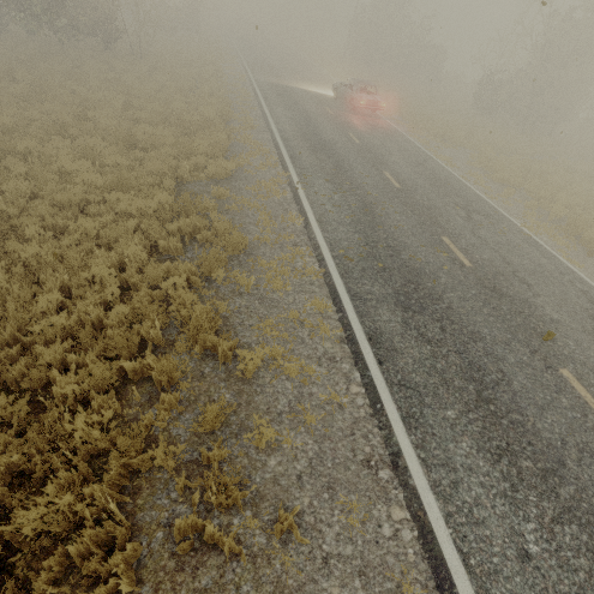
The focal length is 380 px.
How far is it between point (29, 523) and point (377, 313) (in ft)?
20.4

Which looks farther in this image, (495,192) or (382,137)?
(382,137)

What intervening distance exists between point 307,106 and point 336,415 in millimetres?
20513

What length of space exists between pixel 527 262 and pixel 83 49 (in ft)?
94.0

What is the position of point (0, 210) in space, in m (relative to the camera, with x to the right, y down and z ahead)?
(-6.82, -1.95, 8.88)

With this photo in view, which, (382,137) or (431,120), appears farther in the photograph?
(431,120)

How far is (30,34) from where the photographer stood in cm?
2464

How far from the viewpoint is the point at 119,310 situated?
6599mm

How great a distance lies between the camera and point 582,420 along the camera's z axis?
20.1ft

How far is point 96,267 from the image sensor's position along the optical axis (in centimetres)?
702

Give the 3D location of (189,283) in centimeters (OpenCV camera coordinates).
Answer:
(-221, -24, 784)

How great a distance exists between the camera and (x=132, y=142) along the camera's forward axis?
42.8ft

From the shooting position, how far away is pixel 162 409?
17.2 feet

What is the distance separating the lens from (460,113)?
2987cm

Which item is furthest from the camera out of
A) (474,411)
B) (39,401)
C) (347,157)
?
(347,157)

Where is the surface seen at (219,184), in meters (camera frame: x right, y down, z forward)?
(-2.43, -3.44, 12.15)

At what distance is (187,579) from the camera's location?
3751mm

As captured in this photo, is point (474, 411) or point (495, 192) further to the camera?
point (495, 192)

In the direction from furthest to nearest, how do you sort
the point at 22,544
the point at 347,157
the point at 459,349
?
the point at 347,157 > the point at 459,349 > the point at 22,544

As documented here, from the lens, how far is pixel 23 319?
20.0ft

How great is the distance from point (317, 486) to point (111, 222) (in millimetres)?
7511

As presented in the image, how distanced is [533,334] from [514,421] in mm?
2687

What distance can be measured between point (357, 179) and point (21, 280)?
10479 mm
